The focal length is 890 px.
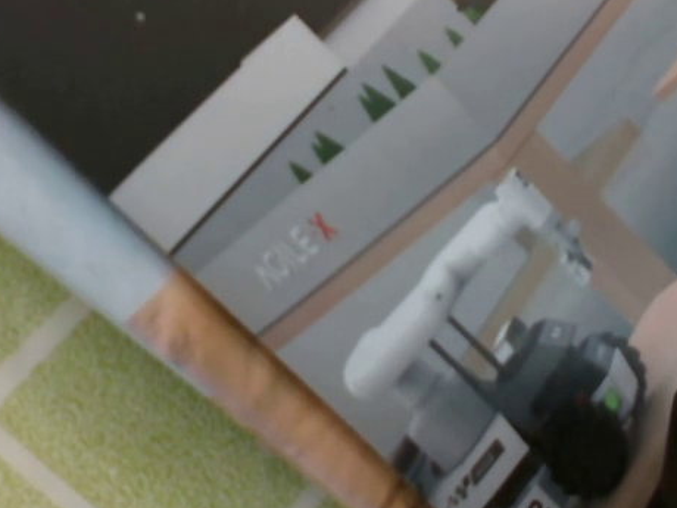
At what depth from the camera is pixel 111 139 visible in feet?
0.403

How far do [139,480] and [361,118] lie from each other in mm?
58

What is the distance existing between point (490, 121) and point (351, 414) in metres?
0.046

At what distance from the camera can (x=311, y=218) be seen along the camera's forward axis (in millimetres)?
120

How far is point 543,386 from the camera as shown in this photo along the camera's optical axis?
122mm

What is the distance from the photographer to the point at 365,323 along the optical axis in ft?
0.391

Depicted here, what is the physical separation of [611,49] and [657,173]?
0.020 m

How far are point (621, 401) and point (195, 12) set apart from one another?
0.081 m

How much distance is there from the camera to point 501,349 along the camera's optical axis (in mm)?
122

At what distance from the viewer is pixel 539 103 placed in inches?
5.11

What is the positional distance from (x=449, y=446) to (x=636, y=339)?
32 mm

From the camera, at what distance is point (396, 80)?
4.96 inches

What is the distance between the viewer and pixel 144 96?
124mm

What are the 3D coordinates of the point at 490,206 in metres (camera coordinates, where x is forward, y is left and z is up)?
(0.125, -0.022, 0.007)

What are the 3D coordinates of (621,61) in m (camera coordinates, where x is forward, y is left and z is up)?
(0.134, -0.043, 0.029)

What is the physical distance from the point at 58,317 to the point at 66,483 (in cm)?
2.2

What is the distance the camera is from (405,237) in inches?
4.81

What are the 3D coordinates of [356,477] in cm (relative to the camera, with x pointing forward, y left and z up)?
(11.5, -0.2, -2.9)
